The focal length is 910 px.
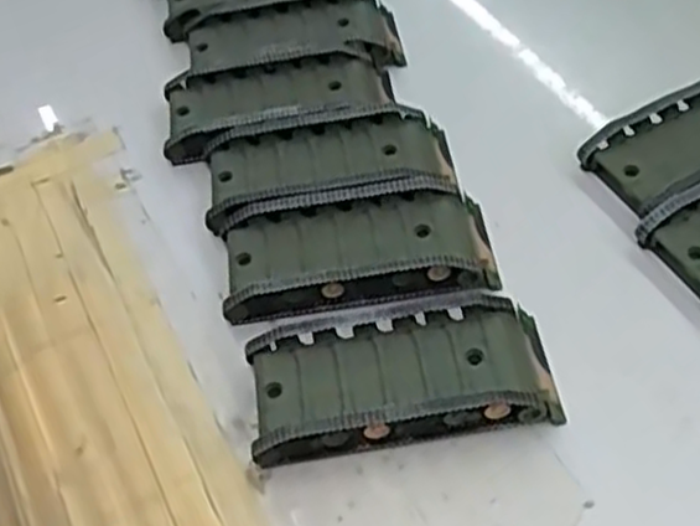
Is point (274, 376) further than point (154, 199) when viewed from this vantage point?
No

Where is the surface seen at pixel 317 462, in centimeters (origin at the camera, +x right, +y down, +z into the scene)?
(-1.0, 6.3, 28.9)

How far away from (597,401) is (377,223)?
10.0 cm

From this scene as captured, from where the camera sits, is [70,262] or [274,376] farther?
[70,262]

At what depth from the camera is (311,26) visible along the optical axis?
0.417 meters

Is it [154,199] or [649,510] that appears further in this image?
[154,199]

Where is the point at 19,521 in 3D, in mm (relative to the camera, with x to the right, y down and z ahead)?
(-103, 81, 285)

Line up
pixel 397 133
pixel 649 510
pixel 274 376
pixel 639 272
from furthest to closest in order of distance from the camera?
1. pixel 397 133
2. pixel 639 272
3. pixel 274 376
4. pixel 649 510

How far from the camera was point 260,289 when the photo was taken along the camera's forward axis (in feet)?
1.035

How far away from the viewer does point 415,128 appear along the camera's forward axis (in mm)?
369

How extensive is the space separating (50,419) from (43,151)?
14.3 cm

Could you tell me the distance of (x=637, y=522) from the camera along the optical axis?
0.270 m

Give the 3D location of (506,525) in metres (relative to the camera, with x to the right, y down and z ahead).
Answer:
(0.046, 0.078, 0.271)

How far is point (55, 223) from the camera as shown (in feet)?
1.204

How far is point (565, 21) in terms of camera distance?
17.31 inches

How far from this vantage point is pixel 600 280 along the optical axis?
1.085 feet

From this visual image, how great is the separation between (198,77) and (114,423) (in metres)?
0.164

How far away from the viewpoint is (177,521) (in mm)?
274

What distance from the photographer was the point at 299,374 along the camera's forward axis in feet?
0.981

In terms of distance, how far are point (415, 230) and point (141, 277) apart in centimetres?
10.4

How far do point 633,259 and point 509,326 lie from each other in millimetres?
63

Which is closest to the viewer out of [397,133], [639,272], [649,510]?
[649,510]

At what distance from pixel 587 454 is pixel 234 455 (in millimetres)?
112
